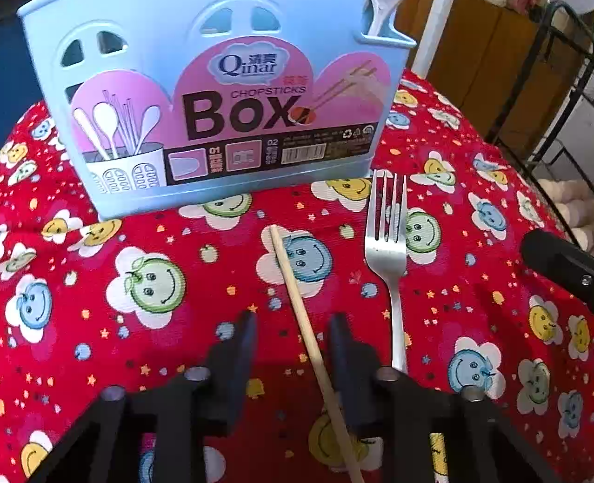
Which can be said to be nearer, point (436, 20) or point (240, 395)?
point (240, 395)

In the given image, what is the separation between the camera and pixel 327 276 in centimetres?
14.1

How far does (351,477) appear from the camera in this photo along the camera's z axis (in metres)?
0.086

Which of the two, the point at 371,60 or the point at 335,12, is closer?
the point at 335,12

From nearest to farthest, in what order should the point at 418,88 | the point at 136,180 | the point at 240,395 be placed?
the point at 240,395 < the point at 136,180 < the point at 418,88

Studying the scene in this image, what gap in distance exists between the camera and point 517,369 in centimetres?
11.3

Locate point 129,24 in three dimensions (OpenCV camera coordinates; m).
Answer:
(-0.061, -0.080, 0.069)

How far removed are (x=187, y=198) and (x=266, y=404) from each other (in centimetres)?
11.1

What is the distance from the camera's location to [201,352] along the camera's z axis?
11.2cm

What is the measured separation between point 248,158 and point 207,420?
0.395 ft

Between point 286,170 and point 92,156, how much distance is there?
4.15 inches

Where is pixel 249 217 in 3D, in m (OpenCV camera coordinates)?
(-0.024, -0.012, 0.147)

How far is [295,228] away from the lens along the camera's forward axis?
0.151m

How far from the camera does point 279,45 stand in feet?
0.316

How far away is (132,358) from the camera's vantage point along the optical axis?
0.346ft

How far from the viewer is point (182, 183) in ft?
0.463

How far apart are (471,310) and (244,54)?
0.551 feet

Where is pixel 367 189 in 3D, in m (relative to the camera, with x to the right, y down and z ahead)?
(0.043, -0.031, 0.168)

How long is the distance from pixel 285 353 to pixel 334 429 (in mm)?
39

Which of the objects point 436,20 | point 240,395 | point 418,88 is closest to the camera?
point 240,395

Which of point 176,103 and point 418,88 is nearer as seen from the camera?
point 176,103

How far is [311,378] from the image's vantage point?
0.364 feet

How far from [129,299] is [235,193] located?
8.0cm
